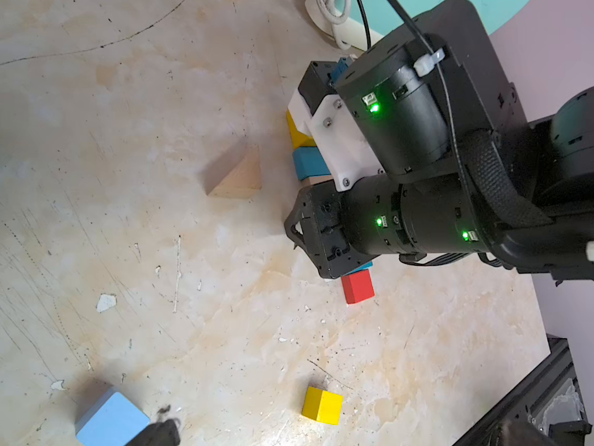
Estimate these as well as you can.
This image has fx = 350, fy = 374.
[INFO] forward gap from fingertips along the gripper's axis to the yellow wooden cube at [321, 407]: 0.159 m
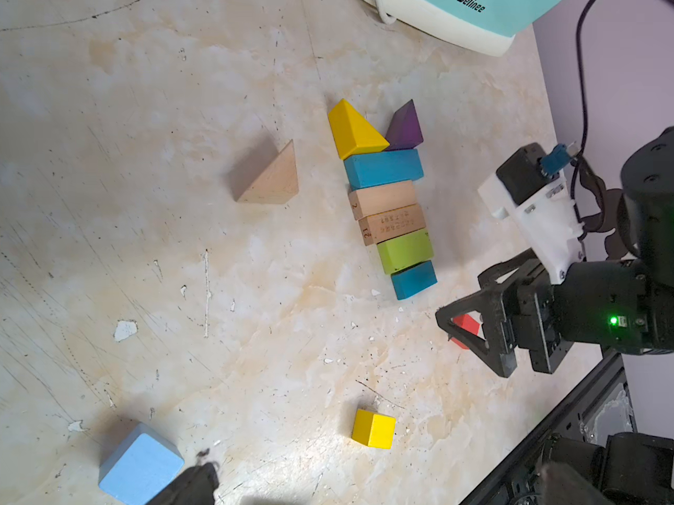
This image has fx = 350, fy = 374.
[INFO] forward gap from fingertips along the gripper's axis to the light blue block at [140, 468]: 0.068 m
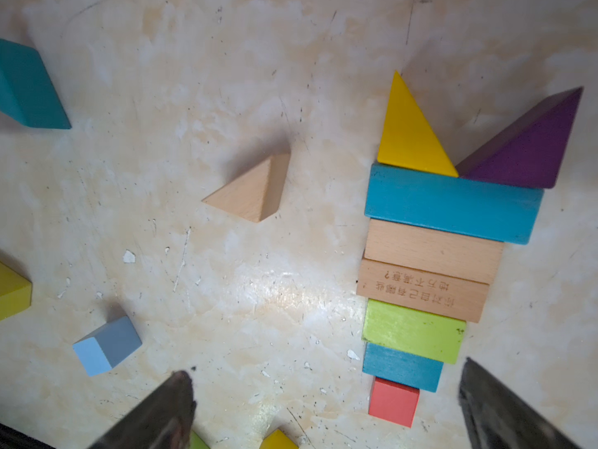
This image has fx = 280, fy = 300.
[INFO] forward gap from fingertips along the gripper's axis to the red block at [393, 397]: 0.060 m
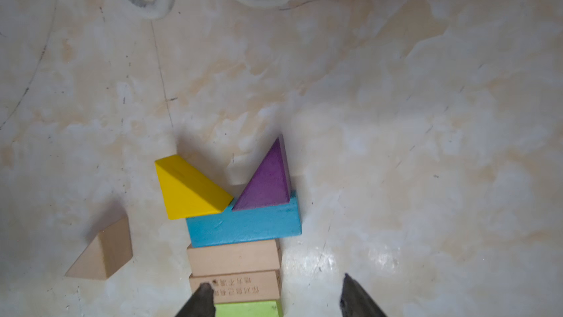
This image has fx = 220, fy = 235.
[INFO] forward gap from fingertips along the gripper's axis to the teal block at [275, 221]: 0.072 m
